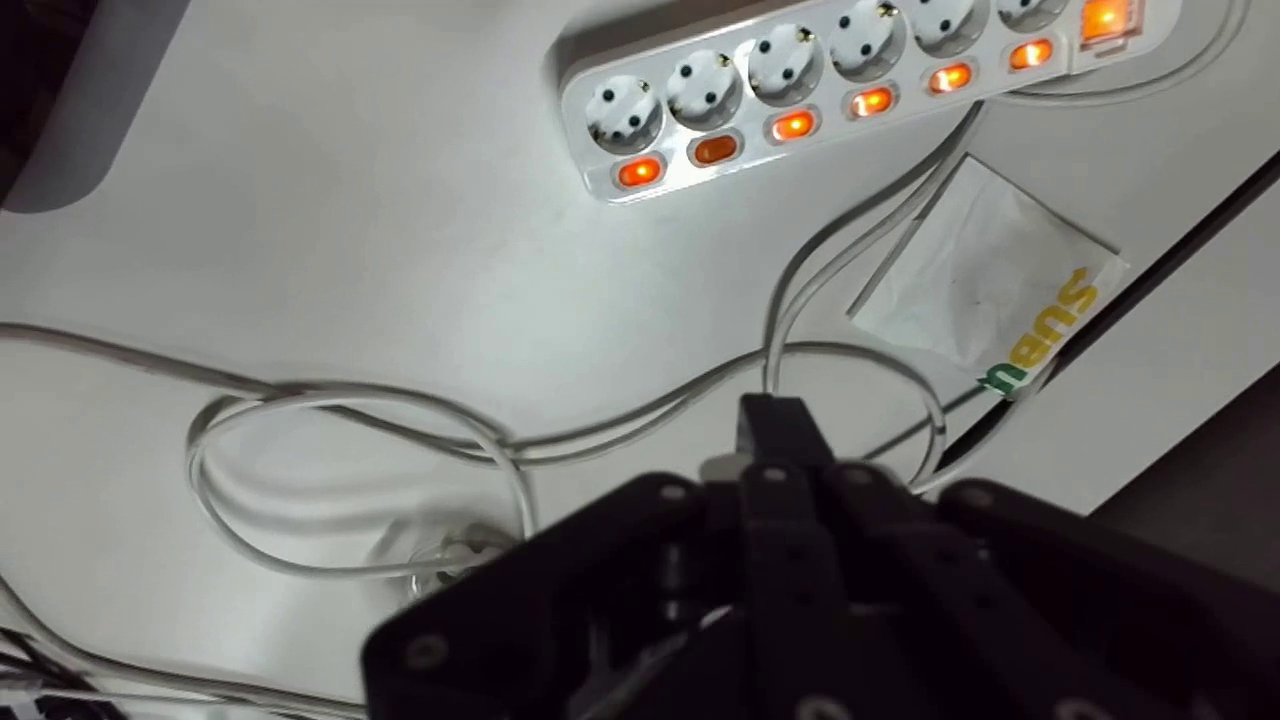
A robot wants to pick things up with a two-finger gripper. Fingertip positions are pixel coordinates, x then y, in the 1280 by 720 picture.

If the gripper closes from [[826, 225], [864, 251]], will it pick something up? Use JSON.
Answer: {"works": true}

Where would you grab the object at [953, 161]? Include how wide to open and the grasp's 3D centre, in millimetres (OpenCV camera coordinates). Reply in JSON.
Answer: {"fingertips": [[824, 203], [884, 256]], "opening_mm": 59, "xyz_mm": [133, -84, 462]}

